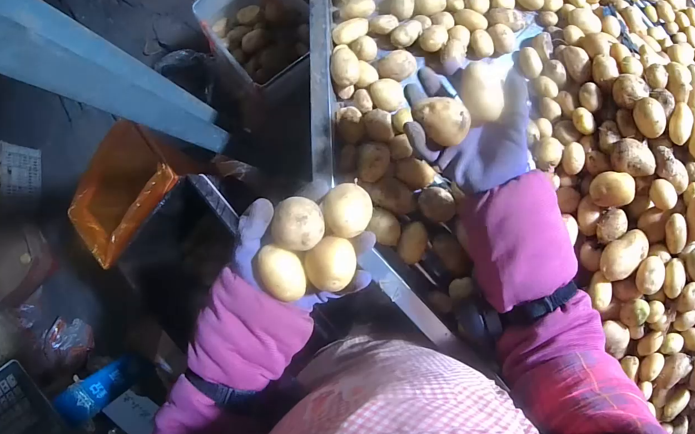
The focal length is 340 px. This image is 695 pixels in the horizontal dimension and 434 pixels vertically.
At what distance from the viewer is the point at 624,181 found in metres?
0.318

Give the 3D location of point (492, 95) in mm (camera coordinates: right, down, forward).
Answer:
(132, -110, 277)

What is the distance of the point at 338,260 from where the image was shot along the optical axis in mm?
280

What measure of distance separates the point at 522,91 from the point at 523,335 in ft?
0.780

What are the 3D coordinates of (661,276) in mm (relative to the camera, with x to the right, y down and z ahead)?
(396, 77, 288)

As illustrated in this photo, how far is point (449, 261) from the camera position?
419 mm

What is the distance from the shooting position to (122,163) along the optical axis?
0.718m

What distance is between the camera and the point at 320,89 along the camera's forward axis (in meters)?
0.403

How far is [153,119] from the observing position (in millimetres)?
380

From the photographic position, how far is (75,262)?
1519 mm

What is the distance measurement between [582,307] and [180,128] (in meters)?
0.565

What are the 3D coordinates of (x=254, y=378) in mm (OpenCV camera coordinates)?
(-85, 149, 282)

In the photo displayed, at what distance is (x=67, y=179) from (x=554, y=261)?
101.15 inches

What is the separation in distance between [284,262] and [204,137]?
0.379m

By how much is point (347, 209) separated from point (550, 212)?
0.623 feet

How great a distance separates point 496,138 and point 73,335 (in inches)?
89.98

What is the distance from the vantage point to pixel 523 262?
281mm

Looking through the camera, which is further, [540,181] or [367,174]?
[367,174]

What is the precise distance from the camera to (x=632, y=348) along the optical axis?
1.074 feet
